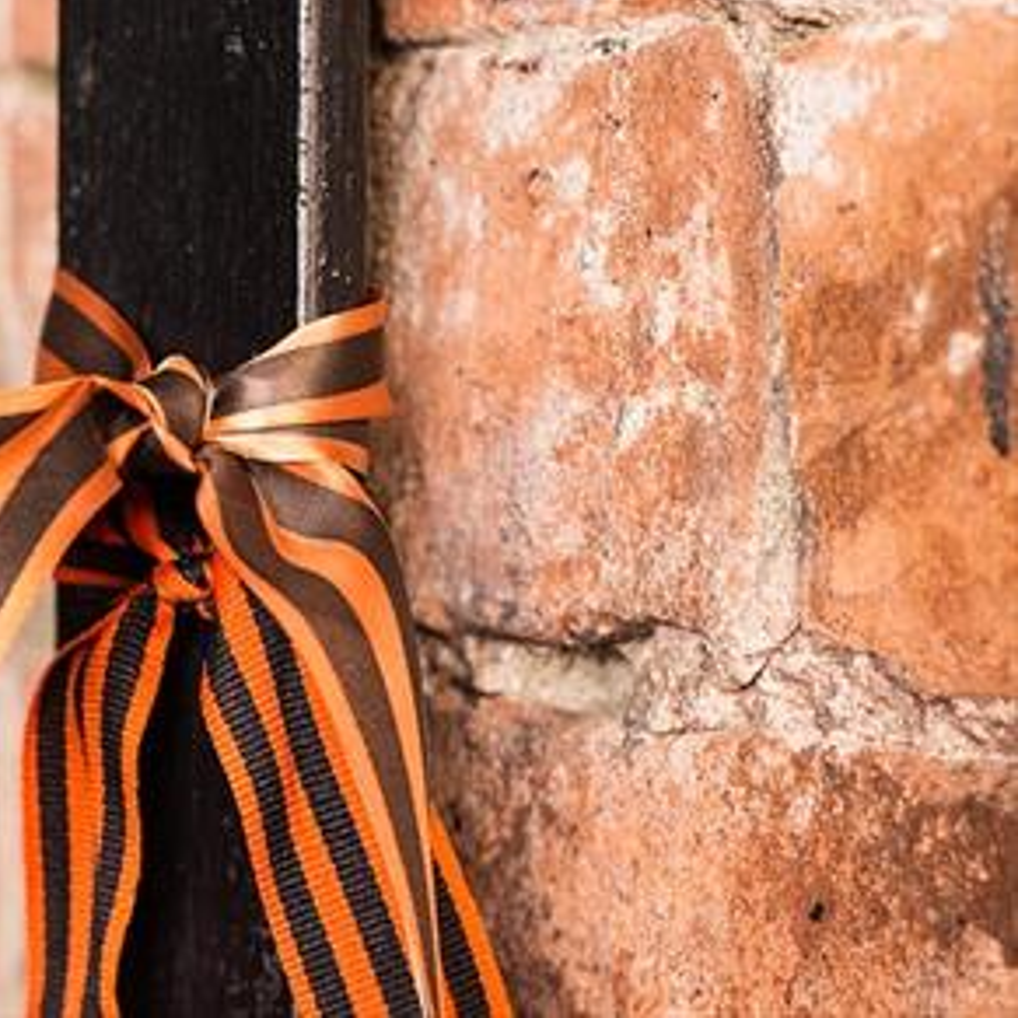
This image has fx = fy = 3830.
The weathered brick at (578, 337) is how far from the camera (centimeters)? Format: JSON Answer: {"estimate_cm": 45.4}
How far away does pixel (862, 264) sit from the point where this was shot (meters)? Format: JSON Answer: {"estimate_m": 0.425}
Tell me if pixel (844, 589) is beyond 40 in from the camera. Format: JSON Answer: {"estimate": false}
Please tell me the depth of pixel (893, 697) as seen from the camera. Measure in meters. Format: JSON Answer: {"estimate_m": 0.427}
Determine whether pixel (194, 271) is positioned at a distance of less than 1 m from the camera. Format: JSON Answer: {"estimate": true}
